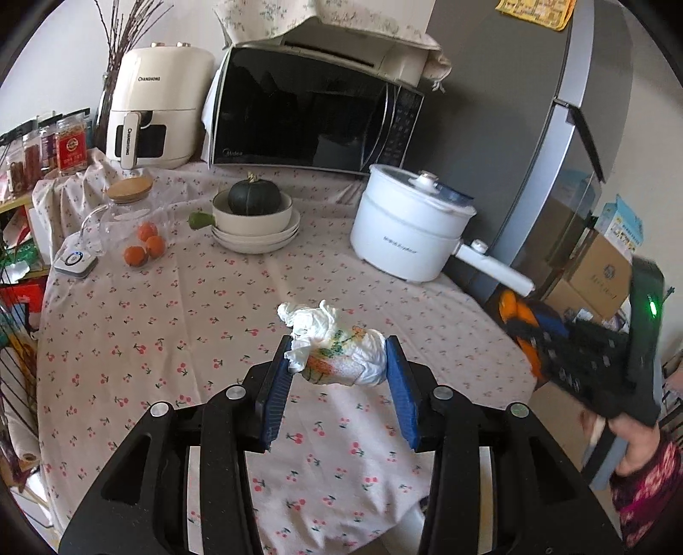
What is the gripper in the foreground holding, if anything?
a crumpled white bundle
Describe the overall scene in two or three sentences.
A table with a patterned cloth stands in a home, with several kitchen appliances and some food containers along its far side. A tall grey appliance and some boxes are to the right, and jars stand on the left. Black gripper arms reach in from the bottom, and another handheld device is visible at the right.
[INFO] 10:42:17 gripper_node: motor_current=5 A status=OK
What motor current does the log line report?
5 A
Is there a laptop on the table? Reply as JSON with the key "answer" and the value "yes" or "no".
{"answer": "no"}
Give me the depth of the dark squash at 254,197. (in centimeters) Number only.
42.4
